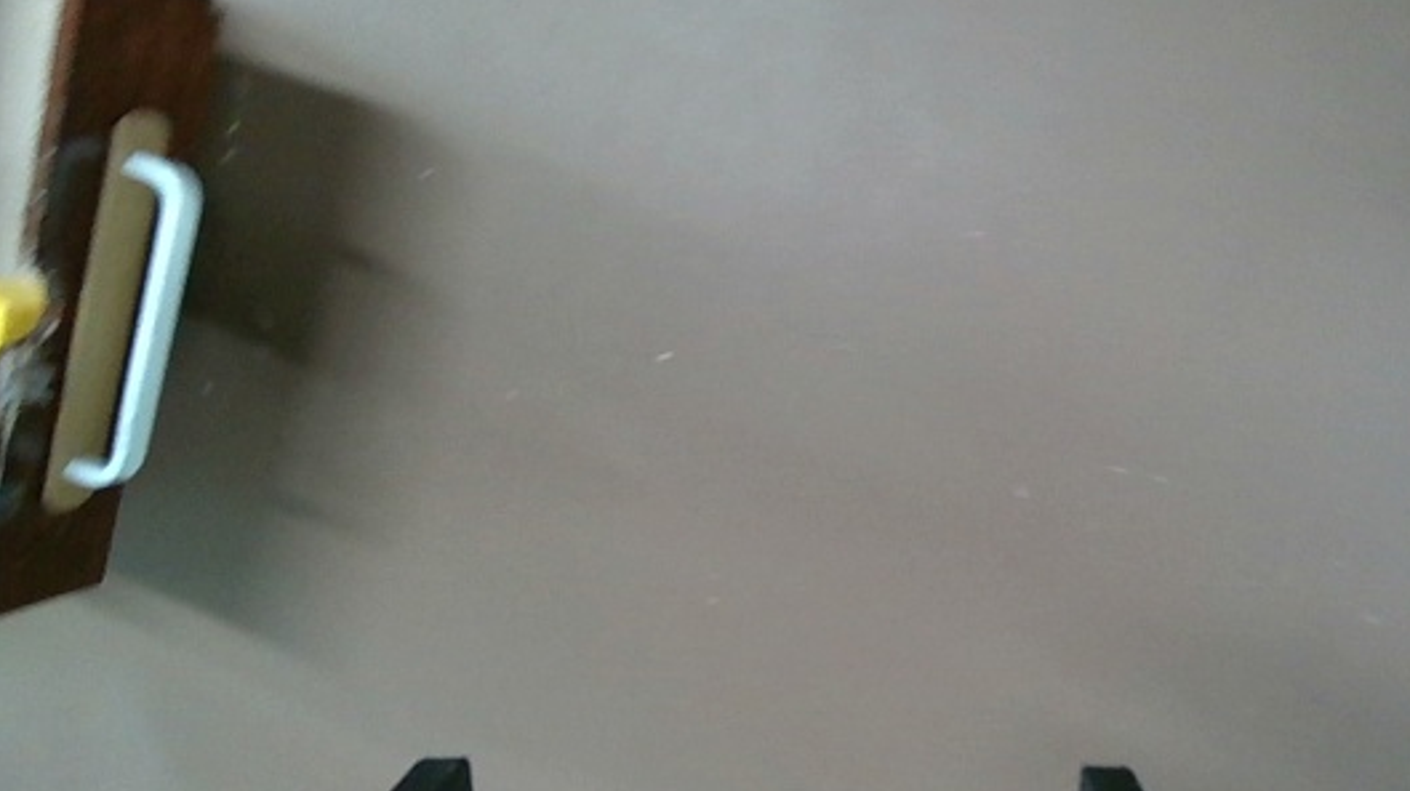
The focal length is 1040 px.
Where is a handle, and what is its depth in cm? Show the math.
Location: (174, 187)
Endpoints: (104, 486), (167, 162)
Span in pixels = sqrt((167 - 104)^2 + (486 - 162)^2) = 330 px
True span ≈ 16.6 cm
Distance from the camera = focal length * true span / span in pixels = 1040 * 16.6 / 330 = 52.3 cm
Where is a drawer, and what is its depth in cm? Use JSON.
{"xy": [105, 46], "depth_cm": 46.1}
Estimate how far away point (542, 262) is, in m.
0.61
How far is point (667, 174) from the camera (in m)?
0.59
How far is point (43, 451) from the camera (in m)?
0.50
